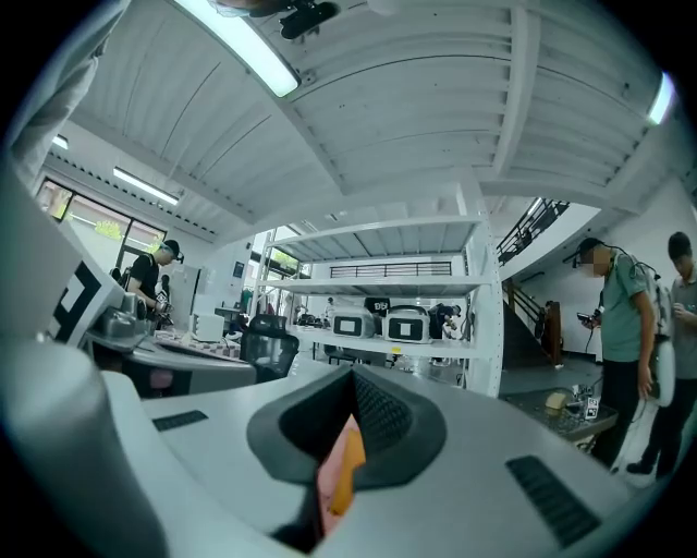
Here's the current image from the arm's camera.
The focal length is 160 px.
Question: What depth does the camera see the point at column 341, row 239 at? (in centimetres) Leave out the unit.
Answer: 137.6

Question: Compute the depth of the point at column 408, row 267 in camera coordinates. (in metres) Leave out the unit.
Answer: 5.173

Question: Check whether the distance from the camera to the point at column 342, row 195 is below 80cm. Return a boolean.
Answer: False

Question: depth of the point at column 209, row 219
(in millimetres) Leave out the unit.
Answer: 2730

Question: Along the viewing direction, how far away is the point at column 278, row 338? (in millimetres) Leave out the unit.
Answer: 1160

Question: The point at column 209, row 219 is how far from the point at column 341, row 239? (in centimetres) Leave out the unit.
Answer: 334.1

